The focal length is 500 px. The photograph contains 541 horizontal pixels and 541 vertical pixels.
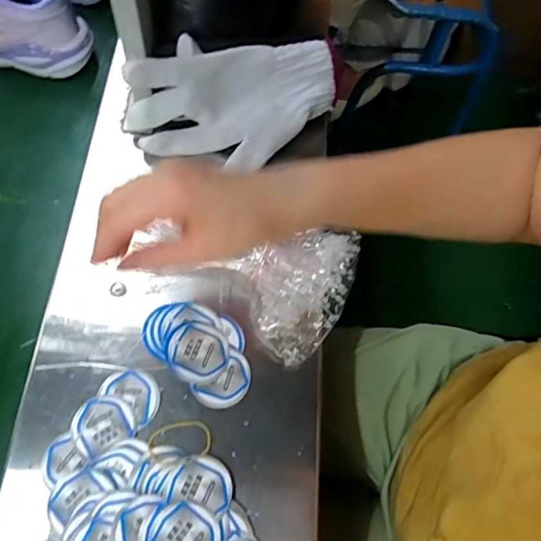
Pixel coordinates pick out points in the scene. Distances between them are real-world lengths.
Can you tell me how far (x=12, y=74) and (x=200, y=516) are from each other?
0.50 meters

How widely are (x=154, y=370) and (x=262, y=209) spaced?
18.4 centimetres

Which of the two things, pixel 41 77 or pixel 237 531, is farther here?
pixel 41 77

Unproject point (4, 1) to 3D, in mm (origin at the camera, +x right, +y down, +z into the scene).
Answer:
(-260, -262, 483)

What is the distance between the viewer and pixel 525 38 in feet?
4.81

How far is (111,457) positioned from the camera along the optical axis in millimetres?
375

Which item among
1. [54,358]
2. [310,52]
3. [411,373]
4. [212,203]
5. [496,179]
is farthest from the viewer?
[411,373]

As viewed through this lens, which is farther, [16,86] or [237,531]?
[16,86]

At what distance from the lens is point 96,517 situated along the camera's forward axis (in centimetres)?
35.3

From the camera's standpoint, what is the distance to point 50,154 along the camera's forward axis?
0.51 m

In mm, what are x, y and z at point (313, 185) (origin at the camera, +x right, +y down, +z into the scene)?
(27, -53, 310)

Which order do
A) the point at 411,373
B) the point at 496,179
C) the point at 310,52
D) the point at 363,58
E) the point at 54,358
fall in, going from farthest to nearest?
the point at 363,58
the point at 411,373
the point at 310,52
the point at 54,358
the point at 496,179

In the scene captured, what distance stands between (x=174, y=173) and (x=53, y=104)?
13.92 inches

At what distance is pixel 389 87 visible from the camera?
4.810 ft

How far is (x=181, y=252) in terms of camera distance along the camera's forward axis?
308 millimetres

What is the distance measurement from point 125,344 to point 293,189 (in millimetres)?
206

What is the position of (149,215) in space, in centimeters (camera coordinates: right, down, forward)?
(-7.1, -3.3, 29.3)

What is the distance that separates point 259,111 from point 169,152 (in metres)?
0.10

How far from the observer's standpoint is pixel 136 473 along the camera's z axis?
369 mm

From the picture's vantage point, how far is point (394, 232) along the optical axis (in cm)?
37.2

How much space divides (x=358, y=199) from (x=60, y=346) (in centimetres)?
27.0

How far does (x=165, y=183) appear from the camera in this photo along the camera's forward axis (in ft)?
0.94

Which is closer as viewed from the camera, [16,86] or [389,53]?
[16,86]
